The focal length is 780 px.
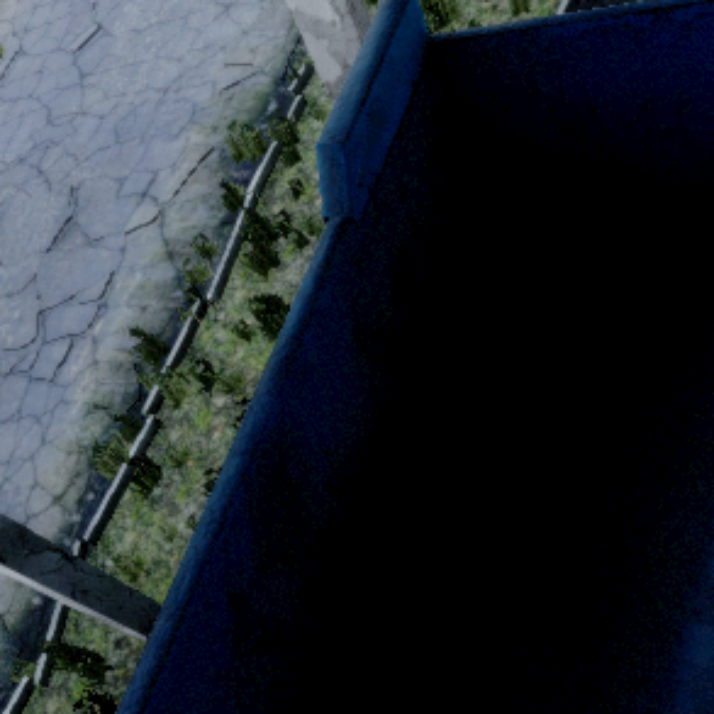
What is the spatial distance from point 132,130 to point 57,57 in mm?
3329

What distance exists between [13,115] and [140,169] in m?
3.84

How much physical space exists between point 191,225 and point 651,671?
25.6ft

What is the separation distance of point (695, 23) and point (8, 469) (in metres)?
7.73

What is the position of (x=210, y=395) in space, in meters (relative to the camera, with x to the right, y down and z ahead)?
(-1.58, 0.46, 8.23)

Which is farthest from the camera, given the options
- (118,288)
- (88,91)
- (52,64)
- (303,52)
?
(52,64)

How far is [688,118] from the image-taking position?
4.85m

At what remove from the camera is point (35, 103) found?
1328 cm

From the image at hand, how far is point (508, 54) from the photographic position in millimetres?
4869

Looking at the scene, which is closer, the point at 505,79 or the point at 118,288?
the point at 505,79

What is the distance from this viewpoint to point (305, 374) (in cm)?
414

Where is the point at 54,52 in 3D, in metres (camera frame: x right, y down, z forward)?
(-5.18, -4.95, 13.96)

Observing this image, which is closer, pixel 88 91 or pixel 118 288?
pixel 118 288

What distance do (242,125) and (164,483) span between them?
5.09 m

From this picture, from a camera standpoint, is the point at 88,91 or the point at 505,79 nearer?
the point at 505,79

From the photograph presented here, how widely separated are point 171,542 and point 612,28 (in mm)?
5336

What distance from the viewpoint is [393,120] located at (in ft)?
15.5

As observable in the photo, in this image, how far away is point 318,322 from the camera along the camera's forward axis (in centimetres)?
421

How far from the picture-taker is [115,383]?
8.76 metres

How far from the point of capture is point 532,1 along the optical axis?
9740 millimetres

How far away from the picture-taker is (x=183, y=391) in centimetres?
821

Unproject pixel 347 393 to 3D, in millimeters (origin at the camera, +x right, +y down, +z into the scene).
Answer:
(-78, 237, 4417)

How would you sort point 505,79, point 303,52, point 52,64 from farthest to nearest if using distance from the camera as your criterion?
1. point 52,64
2. point 303,52
3. point 505,79
